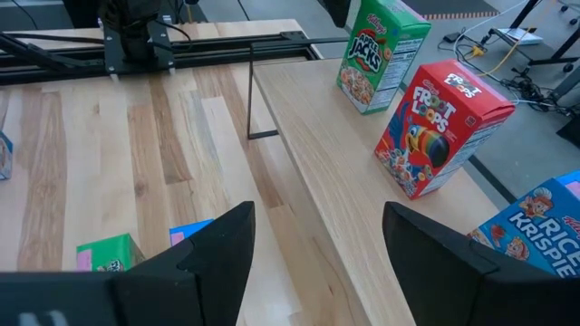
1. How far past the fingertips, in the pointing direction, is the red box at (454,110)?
139 mm.
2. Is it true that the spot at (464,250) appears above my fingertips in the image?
No.
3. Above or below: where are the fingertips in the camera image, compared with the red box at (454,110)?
Below.
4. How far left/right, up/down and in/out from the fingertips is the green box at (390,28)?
Right 89 mm, then up 82 mm, then forward 238 mm.
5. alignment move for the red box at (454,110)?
Right 118 mm, then up 15 mm.
